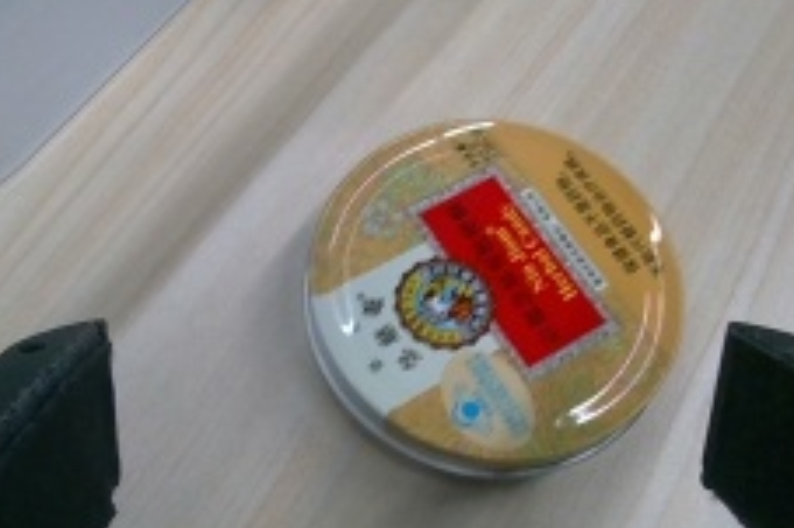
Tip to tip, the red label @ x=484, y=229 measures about 1.4 in.
